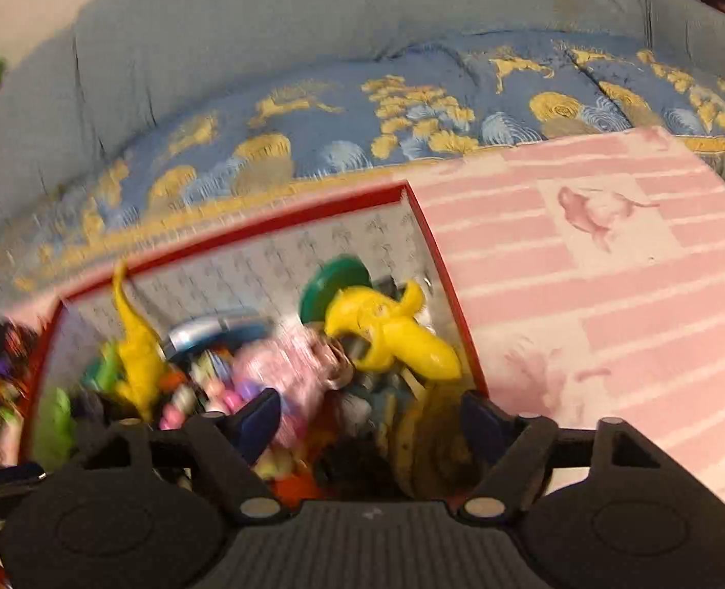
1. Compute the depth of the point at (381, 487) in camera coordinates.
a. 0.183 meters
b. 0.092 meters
a
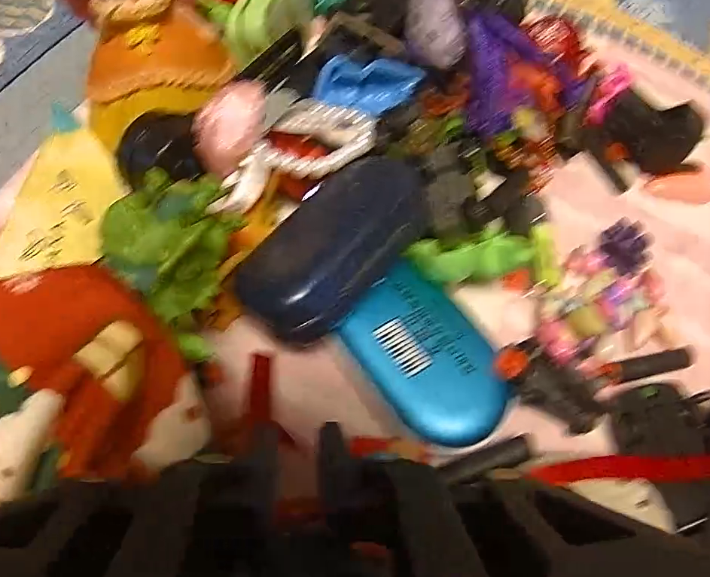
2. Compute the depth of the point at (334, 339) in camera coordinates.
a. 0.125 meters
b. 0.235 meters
b
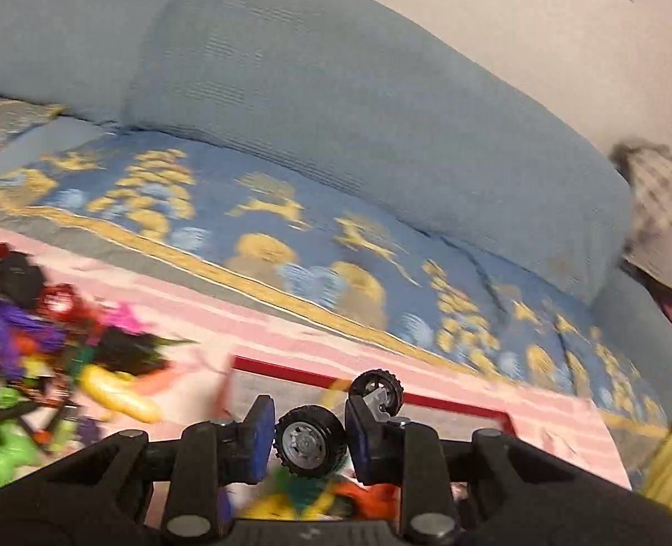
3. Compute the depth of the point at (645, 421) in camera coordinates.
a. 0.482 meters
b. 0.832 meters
b
